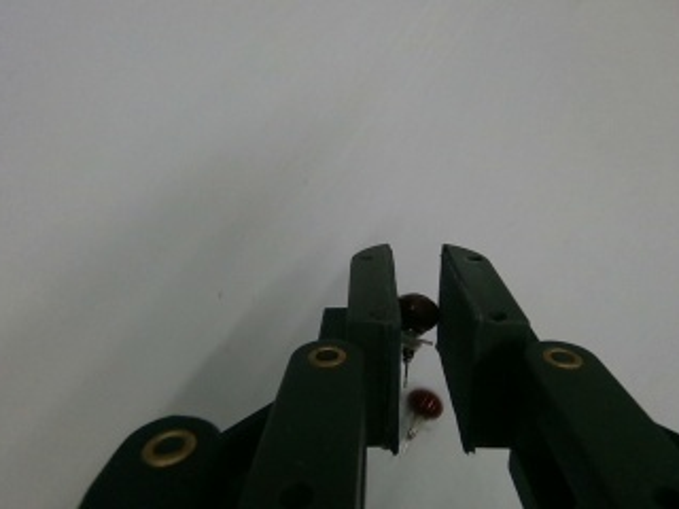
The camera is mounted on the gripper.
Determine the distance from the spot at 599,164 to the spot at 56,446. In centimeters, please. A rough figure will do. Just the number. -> 21
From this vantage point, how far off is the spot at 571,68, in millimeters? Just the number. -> 199
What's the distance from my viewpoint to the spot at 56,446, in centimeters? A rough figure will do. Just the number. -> 14
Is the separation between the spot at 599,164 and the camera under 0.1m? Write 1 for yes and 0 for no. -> 0
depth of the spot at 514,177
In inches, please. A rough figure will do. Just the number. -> 7
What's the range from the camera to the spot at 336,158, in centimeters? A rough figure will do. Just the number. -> 18
